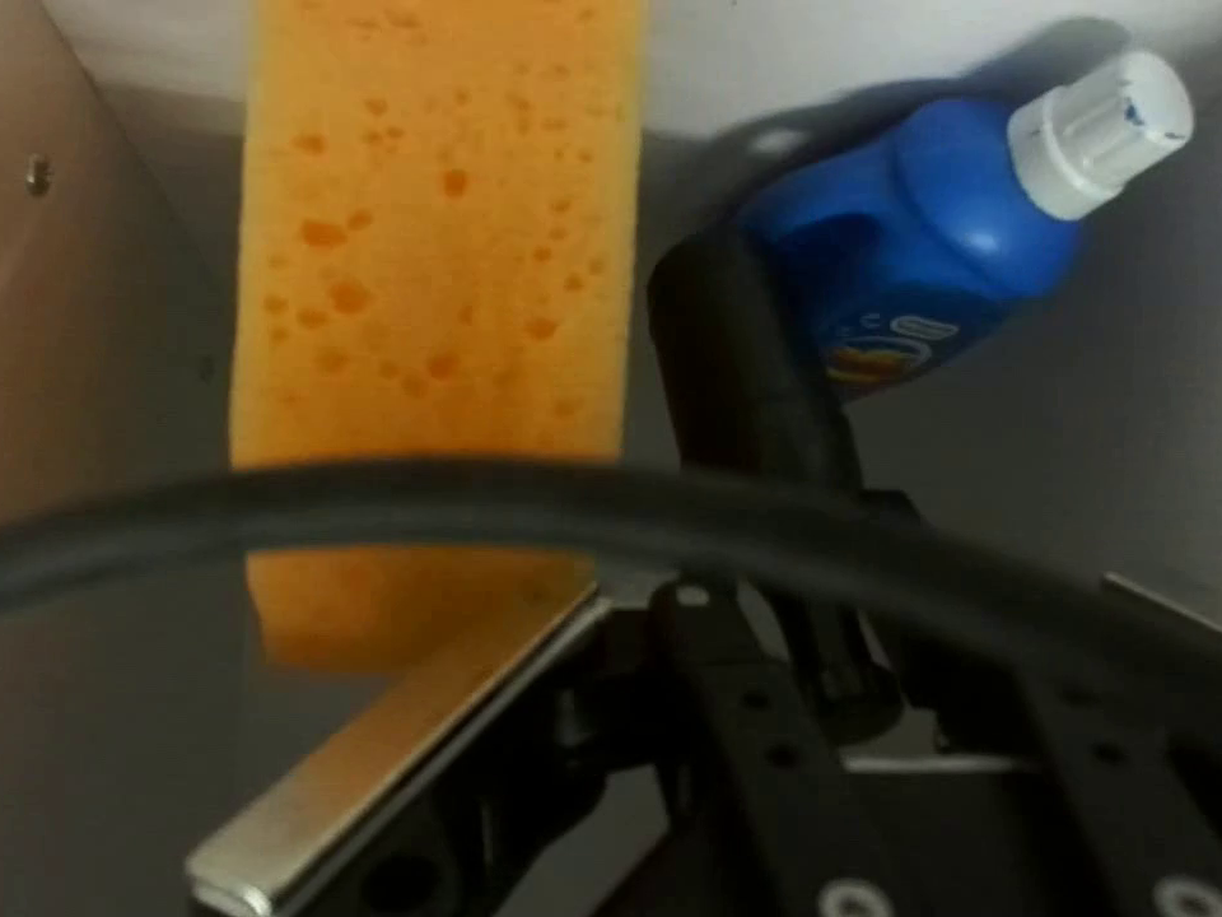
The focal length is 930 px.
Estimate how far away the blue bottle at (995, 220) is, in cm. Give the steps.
Actual size ≈ 4.5 cm
Edges: (933, 102), (1036, 297)
Size in pixels = √((1036 - 933)² + (297 - 102)²) = 221 px
Depth = focal length · actual size / size in pixels = 930 · 4.5 / 221 = 18.9 cm
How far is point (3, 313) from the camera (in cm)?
15.6
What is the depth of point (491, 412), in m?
0.14
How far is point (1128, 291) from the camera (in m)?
0.22
